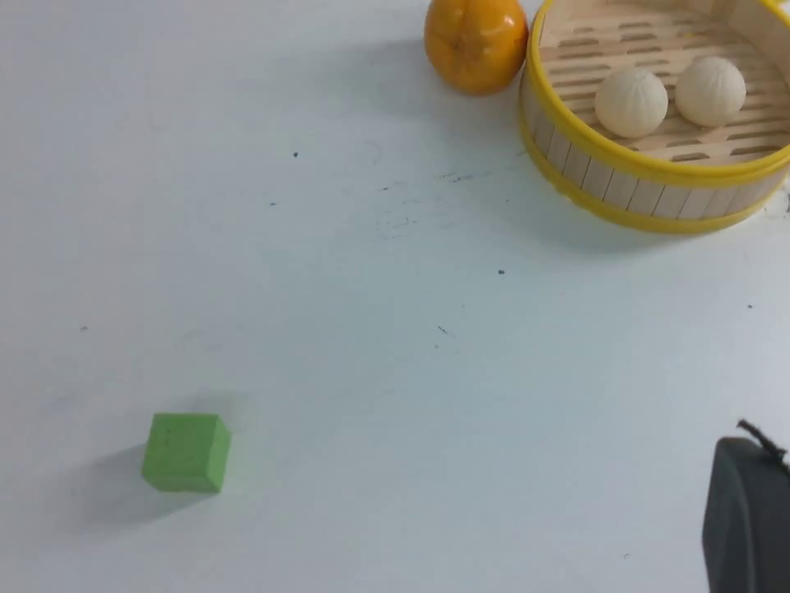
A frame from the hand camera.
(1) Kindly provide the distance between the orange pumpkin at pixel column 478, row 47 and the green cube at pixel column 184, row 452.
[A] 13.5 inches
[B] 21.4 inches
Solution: A
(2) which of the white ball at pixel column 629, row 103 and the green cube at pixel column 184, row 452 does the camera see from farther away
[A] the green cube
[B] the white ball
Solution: B
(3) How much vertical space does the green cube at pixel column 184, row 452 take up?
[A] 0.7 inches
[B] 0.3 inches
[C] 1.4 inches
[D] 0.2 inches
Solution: C
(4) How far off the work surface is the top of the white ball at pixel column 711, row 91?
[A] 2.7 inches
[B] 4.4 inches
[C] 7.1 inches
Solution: A
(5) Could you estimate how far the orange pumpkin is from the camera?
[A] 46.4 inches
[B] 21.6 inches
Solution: B
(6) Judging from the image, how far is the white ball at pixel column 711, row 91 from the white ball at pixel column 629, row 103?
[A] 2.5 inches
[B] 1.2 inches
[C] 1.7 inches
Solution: A
